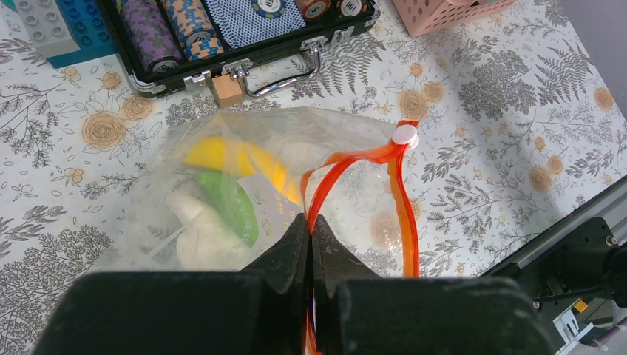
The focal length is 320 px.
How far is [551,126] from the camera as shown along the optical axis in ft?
1.582

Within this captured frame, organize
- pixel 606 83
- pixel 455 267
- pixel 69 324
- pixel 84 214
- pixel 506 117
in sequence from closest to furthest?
pixel 69 324 → pixel 84 214 → pixel 455 267 → pixel 506 117 → pixel 606 83

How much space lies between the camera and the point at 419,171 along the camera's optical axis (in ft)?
1.337

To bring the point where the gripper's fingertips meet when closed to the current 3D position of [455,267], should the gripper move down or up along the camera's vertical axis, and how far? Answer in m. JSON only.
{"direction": "down", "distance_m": 0.089}

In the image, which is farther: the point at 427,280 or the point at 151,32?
the point at 151,32

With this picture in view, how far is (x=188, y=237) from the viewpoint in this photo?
0.305m

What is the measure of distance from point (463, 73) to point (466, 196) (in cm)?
18.1

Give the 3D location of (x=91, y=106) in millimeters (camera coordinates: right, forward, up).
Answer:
(-230, 324, 77)

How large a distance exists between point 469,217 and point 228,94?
1.096ft

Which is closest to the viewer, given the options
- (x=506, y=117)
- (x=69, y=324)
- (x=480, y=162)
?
(x=69, y=324)

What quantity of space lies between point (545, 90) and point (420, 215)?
312mm

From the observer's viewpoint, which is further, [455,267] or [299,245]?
[455,267]

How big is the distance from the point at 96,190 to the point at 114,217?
32mm

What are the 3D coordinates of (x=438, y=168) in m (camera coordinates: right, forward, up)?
(0.161, 0.415, 0.017)

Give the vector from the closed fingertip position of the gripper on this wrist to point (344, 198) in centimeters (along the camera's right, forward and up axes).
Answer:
(3.7, 22.5, -0.2)

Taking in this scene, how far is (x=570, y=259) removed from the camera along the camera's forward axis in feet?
1.321

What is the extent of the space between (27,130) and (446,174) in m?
0.467

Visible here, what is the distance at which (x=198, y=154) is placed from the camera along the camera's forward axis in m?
0.323

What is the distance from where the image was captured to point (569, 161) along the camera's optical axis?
0.477 metres

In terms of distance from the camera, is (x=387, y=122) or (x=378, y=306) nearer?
(x=378, y=306)

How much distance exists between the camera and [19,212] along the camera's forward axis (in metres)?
0.291

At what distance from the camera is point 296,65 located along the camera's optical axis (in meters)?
0.392

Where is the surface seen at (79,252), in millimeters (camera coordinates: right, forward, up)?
(-222, 297, -68)

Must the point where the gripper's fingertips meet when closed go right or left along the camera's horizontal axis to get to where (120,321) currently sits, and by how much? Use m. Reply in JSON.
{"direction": "left", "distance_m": 0.017}

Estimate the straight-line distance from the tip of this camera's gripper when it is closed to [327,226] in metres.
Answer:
0.026

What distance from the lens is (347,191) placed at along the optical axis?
0.377 meters

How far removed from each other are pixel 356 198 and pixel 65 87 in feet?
1.083
